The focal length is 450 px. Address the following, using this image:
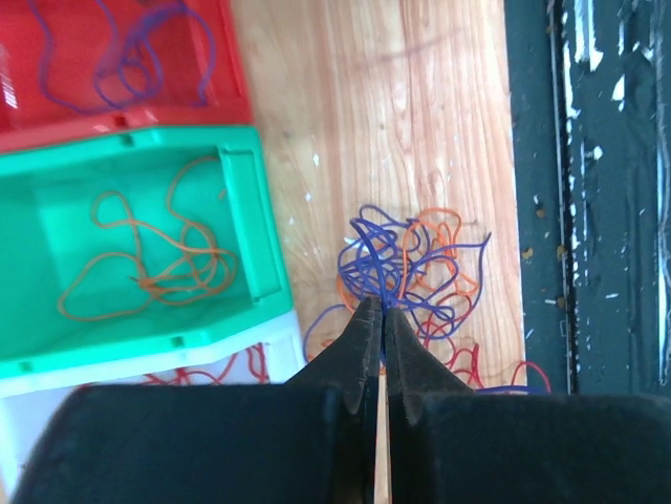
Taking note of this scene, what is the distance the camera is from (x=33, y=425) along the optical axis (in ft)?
0.970

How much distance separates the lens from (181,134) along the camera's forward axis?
25.7 centimetres

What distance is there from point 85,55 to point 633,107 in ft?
1.231

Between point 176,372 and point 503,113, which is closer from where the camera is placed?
point 503,113

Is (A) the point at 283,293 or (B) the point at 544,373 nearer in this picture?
(A) the point at 283,293

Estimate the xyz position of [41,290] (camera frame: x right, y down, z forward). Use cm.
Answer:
(-19.7, 2.6, 32.6)

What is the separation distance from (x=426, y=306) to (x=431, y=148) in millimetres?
112

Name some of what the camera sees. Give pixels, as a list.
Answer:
- cables [405,268]

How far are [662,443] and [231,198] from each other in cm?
27.1

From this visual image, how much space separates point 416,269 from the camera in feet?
1.062

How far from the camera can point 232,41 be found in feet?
0.929

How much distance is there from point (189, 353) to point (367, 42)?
0.227 m

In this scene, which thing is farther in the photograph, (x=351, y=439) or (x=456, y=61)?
(x=456, y=61)

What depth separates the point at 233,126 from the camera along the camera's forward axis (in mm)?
280

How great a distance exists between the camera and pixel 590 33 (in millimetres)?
289

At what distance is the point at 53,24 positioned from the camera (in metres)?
0.321

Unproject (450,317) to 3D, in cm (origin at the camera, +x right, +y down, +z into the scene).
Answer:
(8.5, 4.8, 32.7)

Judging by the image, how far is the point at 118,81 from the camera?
0.322 meters
